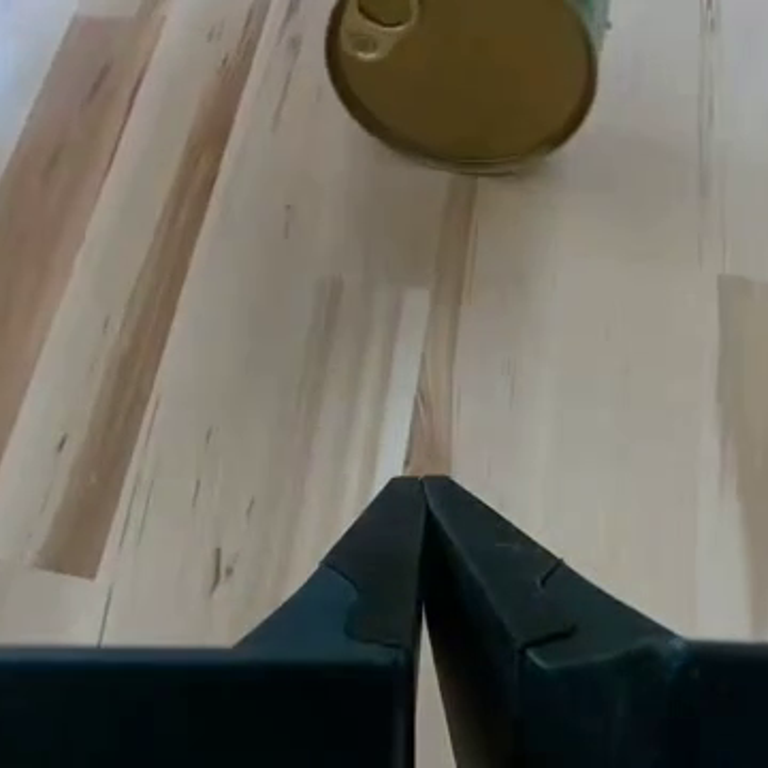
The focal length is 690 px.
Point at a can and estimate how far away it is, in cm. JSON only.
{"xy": [459, 73], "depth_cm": 22.1}
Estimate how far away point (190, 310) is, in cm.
24.4
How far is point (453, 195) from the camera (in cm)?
25.2
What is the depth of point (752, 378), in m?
0.217
